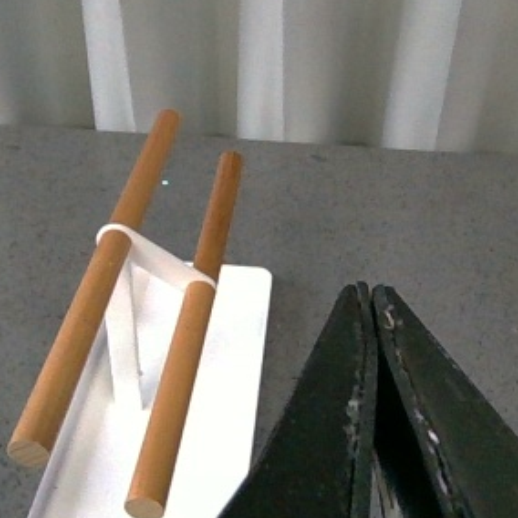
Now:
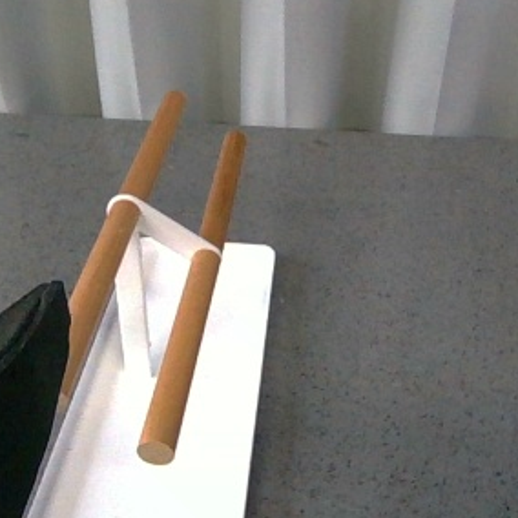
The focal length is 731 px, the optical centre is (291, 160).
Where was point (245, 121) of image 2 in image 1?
[242, 134]
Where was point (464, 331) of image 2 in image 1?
[467, 360]
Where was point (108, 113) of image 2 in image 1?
[101, 125]
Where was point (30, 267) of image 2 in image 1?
[17, 288]
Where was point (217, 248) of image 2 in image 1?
[212, 279]
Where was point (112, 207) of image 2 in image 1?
[101, 236]
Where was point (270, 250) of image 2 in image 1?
[267, 273]
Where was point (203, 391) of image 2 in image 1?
[196, 424]
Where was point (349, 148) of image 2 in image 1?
[348, 164]
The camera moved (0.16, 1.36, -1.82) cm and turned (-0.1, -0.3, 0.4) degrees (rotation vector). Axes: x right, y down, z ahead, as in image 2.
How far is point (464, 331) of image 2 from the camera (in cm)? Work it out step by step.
In image 1: (467, 360)
Lens distortion: small
Corrected for the turn = (467, 360) rotated by (0.1, 0.3, -0.4) degrees = (472, 358)
Shift in y = 358 − 331 = 27 px
Pixels from centre = 358 − 160 = 198 px
Depth = (focal length × move down − pixels from centre × move ahead) ÷ shift = (731 × 1.36 − 198 × (-1.82)) ÷ 27 = (994.16 − (-360.36)) ÷ 27 = 1354.52 ÷ 27 = 50.2 cm
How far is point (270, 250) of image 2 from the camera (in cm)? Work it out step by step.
In image 1: (267, 273)
Lens distortion: small
Corrected for the turn = (267, 273) rotated by (0.1, 0.3, -0.4) degrees = (272, 272)
Shift in y = 272 − 250 = 22 px
Pixels from centre = 272 − 160 = 112 px
Depth = (focal length × move down − pixels from centre × move ahead) ÷ shift = (731 × 1.36 − 112 × (-1.82)) ÷ 22 = (994.16 − (-203.84)) ÷ 22 = 1198 ÷ 22 = 54.5 cm
